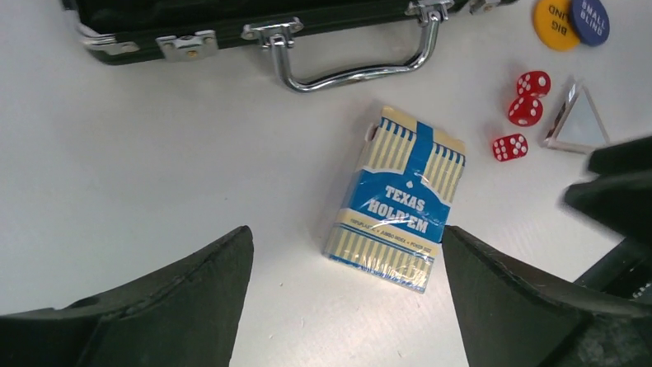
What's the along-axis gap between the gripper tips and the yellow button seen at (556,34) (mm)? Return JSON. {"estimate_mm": 203}
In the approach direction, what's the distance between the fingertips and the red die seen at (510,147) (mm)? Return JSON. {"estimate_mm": 106}
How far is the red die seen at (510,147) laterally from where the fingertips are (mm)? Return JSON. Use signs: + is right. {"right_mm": 117}
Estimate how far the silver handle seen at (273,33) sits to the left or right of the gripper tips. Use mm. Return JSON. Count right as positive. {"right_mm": -42}
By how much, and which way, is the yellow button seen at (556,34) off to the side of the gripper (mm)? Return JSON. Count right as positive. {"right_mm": 172}
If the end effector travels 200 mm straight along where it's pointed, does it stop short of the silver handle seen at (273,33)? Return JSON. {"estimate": false}
